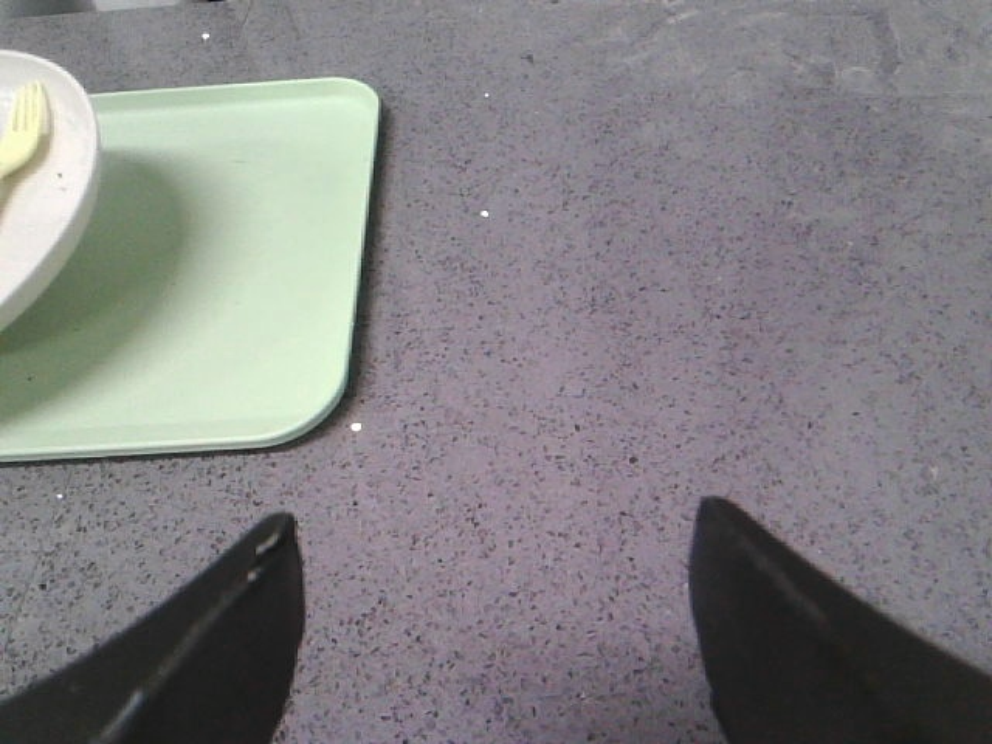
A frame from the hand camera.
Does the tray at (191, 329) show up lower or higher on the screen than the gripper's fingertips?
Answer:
Higher
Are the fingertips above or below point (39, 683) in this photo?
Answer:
Above
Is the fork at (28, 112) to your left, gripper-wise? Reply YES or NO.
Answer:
YES
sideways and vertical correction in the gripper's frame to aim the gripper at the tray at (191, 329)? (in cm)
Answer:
Left by 15cm, down by 5cm
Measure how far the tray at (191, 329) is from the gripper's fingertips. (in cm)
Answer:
Roughly 29cm
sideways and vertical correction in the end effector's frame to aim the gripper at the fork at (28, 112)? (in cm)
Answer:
Left by 24cm, up by 5cm
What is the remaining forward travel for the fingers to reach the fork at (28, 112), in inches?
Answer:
Roughly 12in
